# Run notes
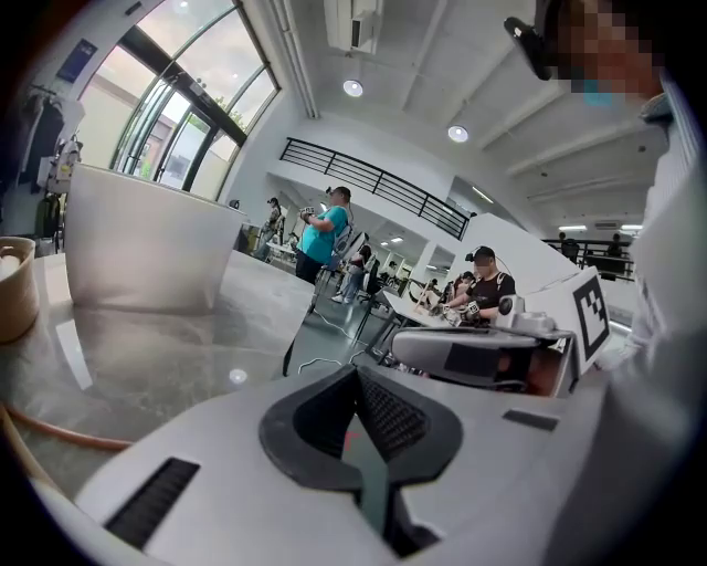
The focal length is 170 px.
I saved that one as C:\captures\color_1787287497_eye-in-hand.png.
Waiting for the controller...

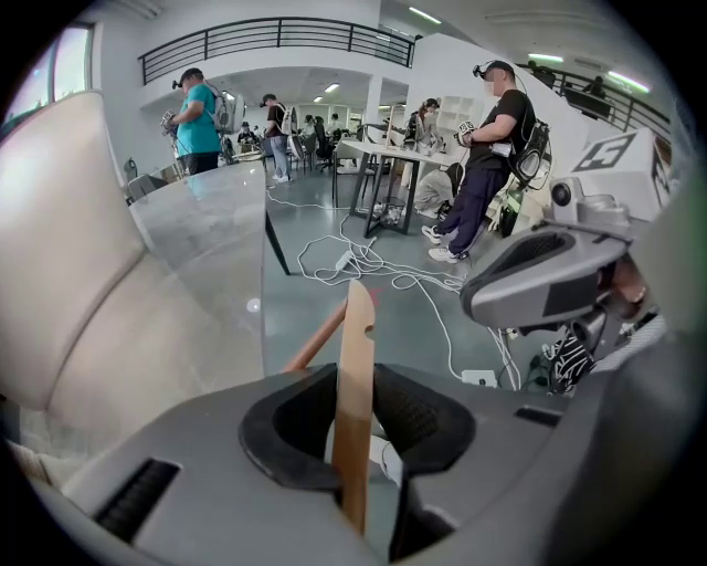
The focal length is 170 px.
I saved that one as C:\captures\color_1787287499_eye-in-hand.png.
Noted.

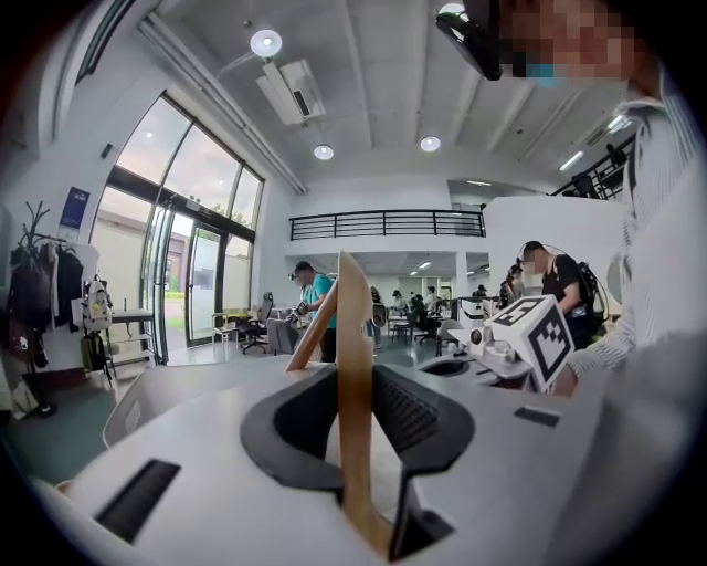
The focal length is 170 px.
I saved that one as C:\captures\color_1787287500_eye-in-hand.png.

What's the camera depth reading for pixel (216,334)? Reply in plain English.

About 3.07m from the camera.

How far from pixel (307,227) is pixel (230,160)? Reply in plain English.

Looks like 3.05m.

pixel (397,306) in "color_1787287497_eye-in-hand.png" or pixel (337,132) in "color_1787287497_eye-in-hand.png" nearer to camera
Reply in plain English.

Closer: pixel (397,306) in "color_1787287497_eye-in-hand.png"

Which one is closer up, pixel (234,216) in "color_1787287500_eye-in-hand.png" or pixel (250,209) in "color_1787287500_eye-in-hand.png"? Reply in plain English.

Pixel (234,216) in "color_1787287500_eye-in-hand.png".

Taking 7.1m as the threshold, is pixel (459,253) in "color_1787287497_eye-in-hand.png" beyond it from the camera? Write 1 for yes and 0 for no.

0

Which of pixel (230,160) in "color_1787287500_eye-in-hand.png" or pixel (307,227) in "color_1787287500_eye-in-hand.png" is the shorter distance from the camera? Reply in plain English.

Pixel (230,160) in "color_1787287500_eye-in-hand.png" is nearer the lens.

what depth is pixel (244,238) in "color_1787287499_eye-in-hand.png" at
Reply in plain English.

Around 0.18m.

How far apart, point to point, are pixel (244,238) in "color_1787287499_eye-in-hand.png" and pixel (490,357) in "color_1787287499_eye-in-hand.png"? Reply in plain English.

Close to 1.37m.

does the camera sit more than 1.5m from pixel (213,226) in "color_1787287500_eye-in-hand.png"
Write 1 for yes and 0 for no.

1

